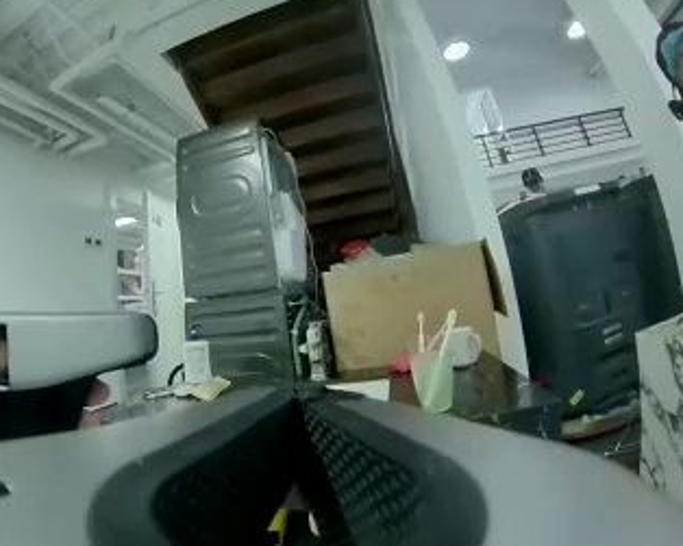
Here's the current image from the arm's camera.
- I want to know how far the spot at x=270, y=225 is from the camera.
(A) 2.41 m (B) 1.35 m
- B
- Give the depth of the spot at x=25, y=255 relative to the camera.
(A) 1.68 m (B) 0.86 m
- A
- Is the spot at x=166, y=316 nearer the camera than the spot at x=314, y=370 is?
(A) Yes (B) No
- B
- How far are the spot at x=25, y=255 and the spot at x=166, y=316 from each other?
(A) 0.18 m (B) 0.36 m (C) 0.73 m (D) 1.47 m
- D
